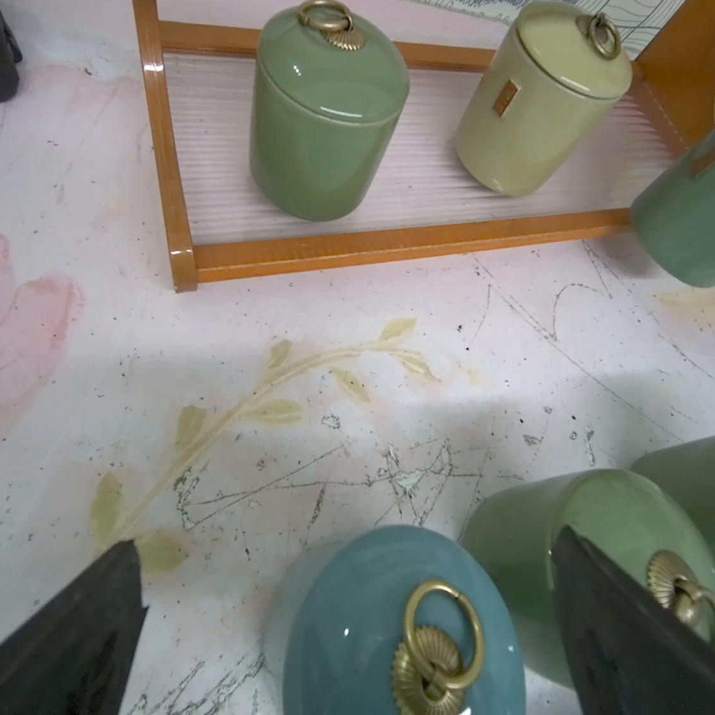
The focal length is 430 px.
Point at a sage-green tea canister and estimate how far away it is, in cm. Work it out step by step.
Location: (331, 87)
Opposite edges: (253, 104), (399, 116)
Size in pixels = sqrt((399 - 253)^2 + (116 - 104)^2) = 146 px
Actual size: about 7.0 cm
Distance = focal length * actual size / size in pixels = 430 * 7.0 / 146 = 20.6 cm
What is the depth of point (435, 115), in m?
0.348
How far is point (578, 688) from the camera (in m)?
0.086
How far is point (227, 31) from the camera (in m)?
0.297
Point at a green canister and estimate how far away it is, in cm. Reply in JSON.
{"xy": [615, 509], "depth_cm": 16.0}
